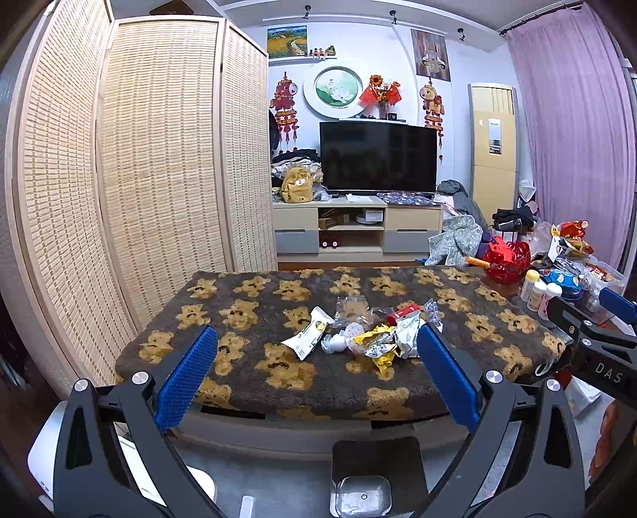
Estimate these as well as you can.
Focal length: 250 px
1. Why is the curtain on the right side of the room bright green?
The curtain on the right isn't green; it is a pale purple.
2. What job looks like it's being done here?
It looks like a two-armed gripper setup is being used to clear up a pile of wrappers and packets on a cloth-covered table.
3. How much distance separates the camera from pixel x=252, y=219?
1159 mm
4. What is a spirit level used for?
A spirit level is used to check whether a surface is perfectly horizontal or vertical.
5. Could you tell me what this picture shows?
Two black grippers with blue pads reach toward a pile of wrappers on a table with a brown flower-patterned cloth, in a living room with a woven folding screen, a TV on a cabinet and a light purple curtain.
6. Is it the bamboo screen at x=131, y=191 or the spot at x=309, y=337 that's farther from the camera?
The bamboo screen
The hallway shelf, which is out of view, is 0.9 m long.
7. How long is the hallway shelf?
The hallway shelf is 0.9 m long.
